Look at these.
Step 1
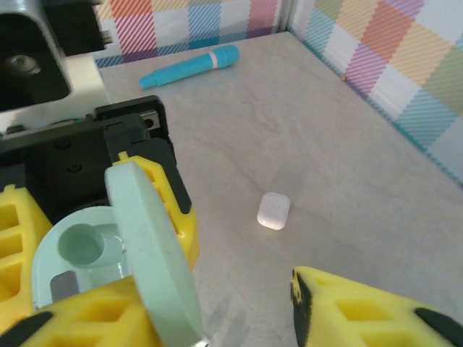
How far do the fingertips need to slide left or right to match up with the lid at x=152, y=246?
Left by 18 mm
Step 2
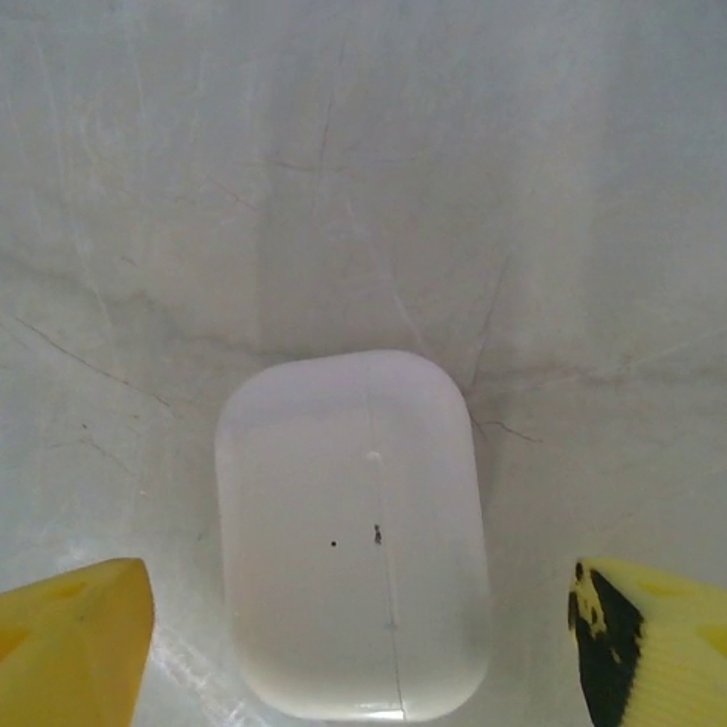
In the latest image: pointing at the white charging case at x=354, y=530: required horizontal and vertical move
Left by 1 mm and up by 9 mm
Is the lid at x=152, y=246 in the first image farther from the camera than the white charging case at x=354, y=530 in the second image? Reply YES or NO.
NO
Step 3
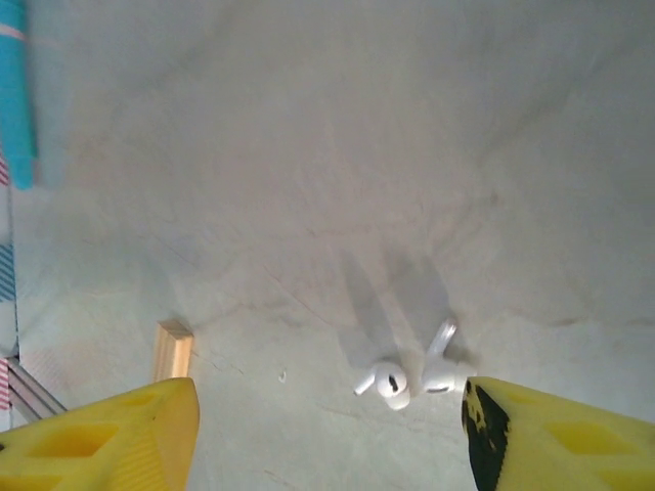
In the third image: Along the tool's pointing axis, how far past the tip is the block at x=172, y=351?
163 mm
